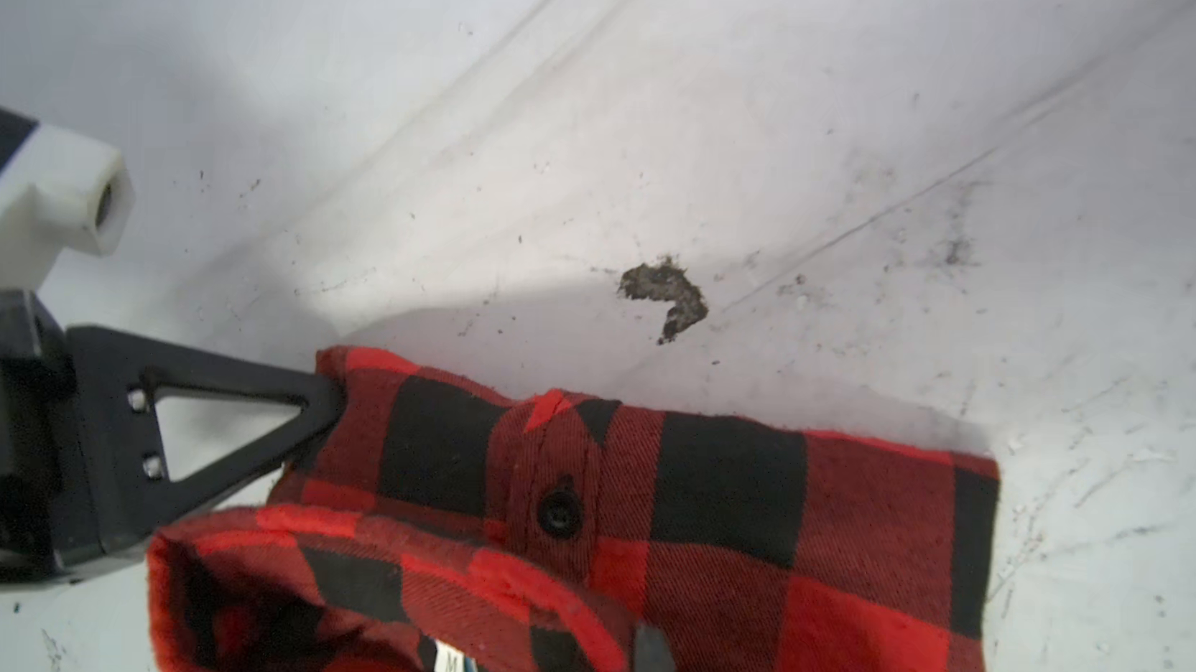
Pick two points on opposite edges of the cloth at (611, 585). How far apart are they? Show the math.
Physical size ≈ 20.4 cm
Endpoints: (149, 585), (985, 585)
Size in the image = 985 − 149 = 836 px
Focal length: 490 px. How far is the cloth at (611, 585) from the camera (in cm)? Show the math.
Distance from the camera = focal length × physical size / size in the image = 490 × 20.4 / 836 = 12.0 cm
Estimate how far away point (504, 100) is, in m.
0.184
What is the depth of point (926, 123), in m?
0.146
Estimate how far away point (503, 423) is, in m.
0.148
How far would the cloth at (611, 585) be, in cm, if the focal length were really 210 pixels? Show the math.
Distance from the camera = focal length × physical size / size in the image = 210 × 20.4 / 836 = 5.1 cm
